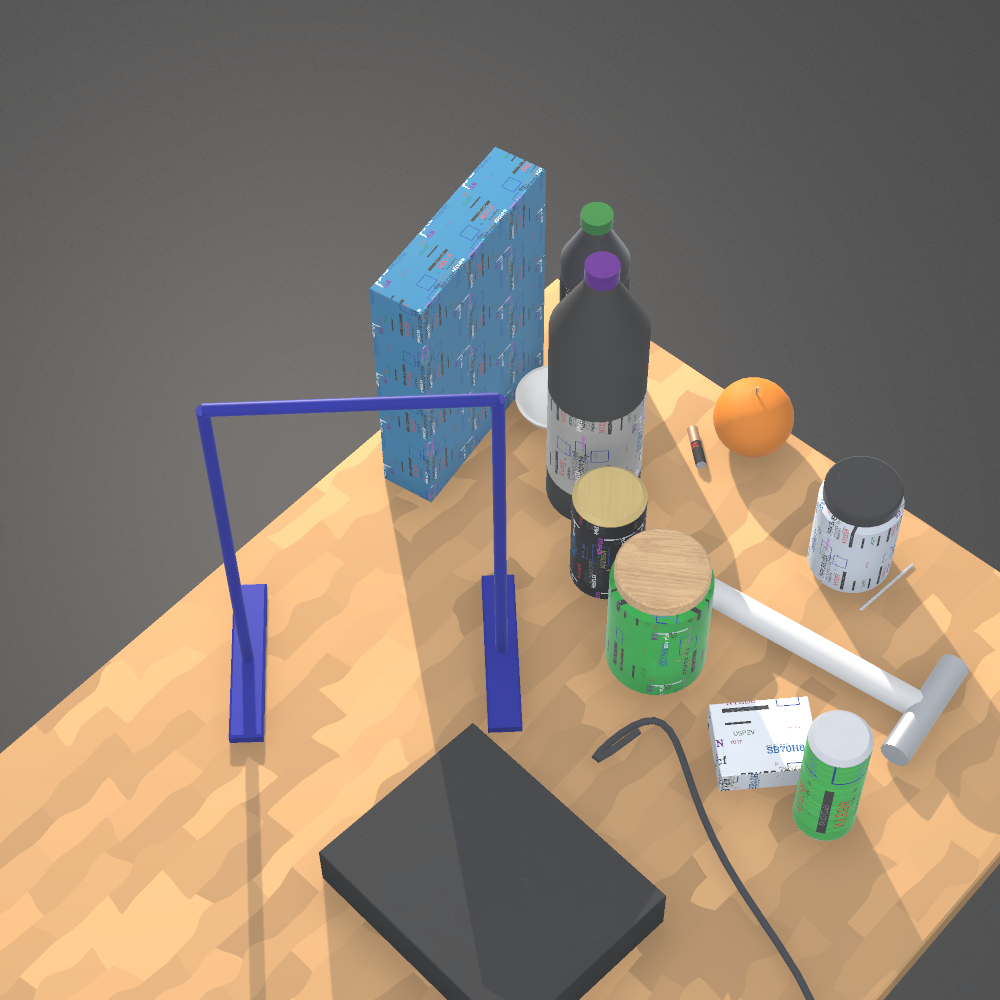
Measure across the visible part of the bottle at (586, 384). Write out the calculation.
Physical size ≈ 8.5 cm
Endpoints: (548, 384), (646, 386)
Size in the image = √((646 − 548)² + (386 − 384)²) = 98 px
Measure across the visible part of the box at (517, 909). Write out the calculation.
Physical size ≈ 23.1 cm
Endpoints: (394, 789), (594, 984)
Size in the image = √((594 − 394)² + (984 − 789)²) = 279 px
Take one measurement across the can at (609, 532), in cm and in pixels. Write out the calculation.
Physical size ≈ 5.7 cm
Endpoints: (571, 530), (634, 534)
Size in the image = √((634 − 571)² + (534 − 530)²) = 63 px
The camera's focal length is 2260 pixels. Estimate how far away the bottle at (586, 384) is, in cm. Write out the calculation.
Depth = focal length × physical size ÷ size in the image = 2260 × 8.5 ÷ 98 = 196.0 cm
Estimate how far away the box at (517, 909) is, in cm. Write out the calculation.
Depth = focal length × physical size ÷ size in the image = 2260 × 23.1 ÷ 279 = 187.1 cm
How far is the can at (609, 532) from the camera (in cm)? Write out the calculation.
Depth = focal length × physical size ÷ size in the image = 2260 × 5.7 ÷ 63 = 204.5 cm
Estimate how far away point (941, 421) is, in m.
3.24
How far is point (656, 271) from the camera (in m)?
3.41
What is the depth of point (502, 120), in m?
3.60
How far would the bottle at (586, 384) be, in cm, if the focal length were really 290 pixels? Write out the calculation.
Depth = focal length × physical size ÷ size in the image = 290 × 8.5 ÷ 98 = 25.2 cm
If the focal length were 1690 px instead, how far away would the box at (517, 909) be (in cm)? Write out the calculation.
Depth = focal length × physical size ÷ size in the image = 1690 × 23.1 ÷ 279 = 139.9 cm
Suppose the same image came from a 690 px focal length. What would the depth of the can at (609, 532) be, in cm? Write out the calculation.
Depth = focal length × physical size ÷ size in the image = 690 × 5.7 ÷ 63 = 62.4 cm
